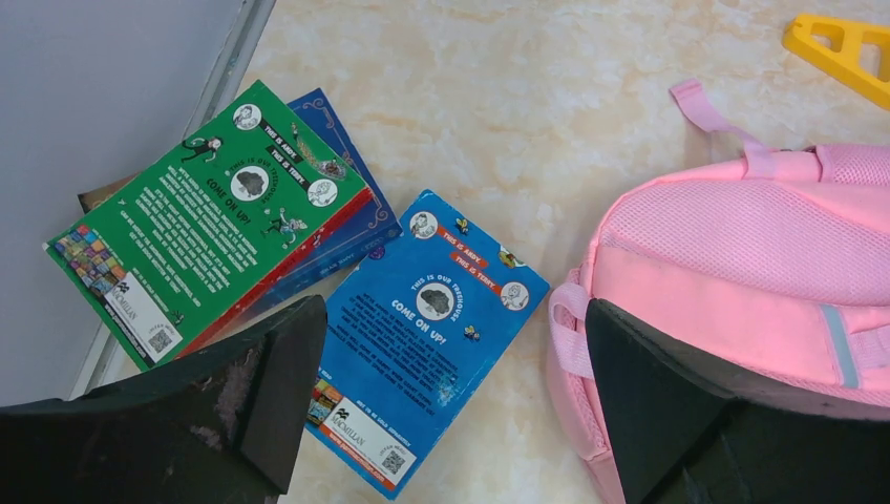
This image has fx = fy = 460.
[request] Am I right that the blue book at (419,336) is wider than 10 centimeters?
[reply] Yes
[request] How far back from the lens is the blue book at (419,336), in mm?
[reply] 341 millimeters
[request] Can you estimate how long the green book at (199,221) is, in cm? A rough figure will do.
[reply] 20 centimeters
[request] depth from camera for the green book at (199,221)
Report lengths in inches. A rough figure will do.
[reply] 13 inches
